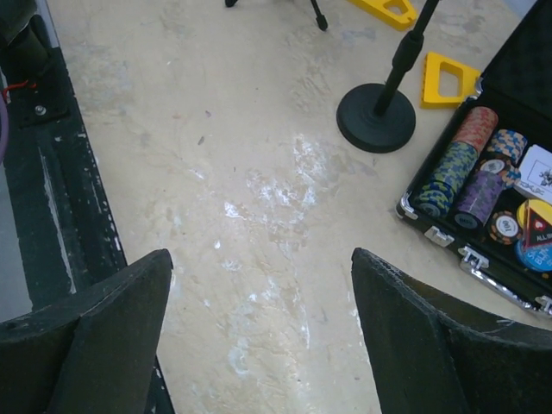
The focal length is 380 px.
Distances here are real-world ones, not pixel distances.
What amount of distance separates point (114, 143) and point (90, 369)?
474 mm

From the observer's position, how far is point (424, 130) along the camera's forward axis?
53.5cm

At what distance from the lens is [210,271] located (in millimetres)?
445

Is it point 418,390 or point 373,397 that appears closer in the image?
point 418,390

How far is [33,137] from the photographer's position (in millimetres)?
492

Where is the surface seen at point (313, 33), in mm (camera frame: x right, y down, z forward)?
(58, -274, 594)

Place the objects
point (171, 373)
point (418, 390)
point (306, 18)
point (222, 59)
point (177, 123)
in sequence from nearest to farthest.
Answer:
point (418, 390) → point (171, 373) → point (177, 123) → point (222, 59) → point (306, 18)

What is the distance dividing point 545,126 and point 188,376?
1.789 feet

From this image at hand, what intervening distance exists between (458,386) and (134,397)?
8.9cm

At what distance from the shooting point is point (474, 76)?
0.558 m

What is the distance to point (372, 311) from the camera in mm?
115

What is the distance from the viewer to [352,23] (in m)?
0.605

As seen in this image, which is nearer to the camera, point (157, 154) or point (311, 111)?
point (157, 154)

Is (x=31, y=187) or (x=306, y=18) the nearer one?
(x=31, y=187)

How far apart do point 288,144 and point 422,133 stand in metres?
0.190

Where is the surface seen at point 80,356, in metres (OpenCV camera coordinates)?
(-0.042, 0.032, 0.078)

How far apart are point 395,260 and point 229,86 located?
13.14 inches

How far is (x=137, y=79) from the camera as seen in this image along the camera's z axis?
1.786 ft

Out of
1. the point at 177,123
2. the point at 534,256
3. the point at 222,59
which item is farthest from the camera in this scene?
the point at 222,59

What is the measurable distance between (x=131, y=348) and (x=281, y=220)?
371mm

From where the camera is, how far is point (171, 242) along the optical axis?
1.493ft

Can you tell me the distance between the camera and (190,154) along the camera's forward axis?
0.502 meters

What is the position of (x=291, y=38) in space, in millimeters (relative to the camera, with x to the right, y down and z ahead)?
(24, -263, 588)
